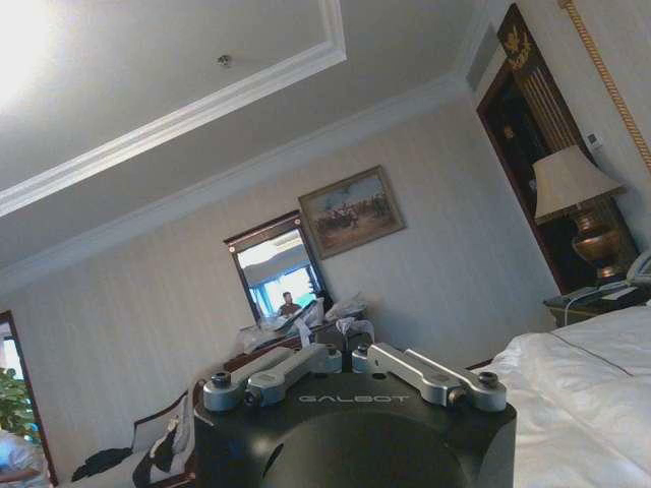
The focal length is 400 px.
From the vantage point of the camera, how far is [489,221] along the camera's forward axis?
11.188ft

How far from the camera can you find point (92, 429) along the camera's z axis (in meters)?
3.744

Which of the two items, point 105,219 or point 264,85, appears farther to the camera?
point 105,219

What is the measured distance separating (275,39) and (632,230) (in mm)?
2295

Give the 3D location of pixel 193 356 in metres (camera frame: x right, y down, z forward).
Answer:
(-1.169, 1.008, 3.666)

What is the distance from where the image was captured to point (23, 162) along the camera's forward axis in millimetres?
2617

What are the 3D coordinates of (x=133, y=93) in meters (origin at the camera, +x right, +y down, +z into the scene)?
(-1.130, -0.935, 2.393)

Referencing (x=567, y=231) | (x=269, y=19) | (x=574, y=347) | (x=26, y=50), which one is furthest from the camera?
(x=567, y=231)

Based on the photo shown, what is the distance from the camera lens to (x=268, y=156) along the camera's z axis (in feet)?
12.030

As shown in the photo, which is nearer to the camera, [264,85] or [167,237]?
[264,85]

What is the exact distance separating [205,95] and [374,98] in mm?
1473

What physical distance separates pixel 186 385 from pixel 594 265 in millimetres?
3307

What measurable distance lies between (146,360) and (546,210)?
11.478 ft

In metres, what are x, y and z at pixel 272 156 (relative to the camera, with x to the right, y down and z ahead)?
(-0.446, -0.842, 3.676)

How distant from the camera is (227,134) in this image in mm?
3051

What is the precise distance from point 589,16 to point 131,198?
3.399m

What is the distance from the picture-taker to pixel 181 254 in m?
3.755

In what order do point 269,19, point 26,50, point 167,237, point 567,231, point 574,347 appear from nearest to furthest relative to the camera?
point 574,347 < point 26,50 < point 269,19 < point 567,231 < point 167,237

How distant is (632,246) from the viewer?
2103mm

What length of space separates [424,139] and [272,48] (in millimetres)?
1652

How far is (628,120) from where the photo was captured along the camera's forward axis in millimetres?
1846

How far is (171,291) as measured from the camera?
3.744 meters

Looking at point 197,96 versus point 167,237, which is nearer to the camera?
point 197,96
